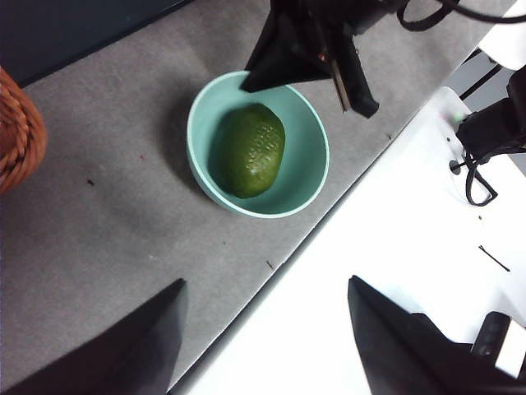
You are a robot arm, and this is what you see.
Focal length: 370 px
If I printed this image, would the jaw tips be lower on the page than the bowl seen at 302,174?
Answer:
Yes.
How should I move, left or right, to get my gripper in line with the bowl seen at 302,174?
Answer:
Right, that's it.
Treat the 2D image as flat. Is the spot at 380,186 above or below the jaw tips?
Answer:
In the 2D image, the spot at 380,186 is above the jaw tips.
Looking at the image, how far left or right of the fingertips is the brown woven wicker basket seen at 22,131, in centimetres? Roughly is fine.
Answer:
Close to 14cm to the left.
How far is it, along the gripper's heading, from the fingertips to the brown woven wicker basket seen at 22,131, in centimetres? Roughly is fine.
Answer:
It's 11cm.
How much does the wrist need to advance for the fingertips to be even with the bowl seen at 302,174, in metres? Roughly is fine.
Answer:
Around 0.21m to go.
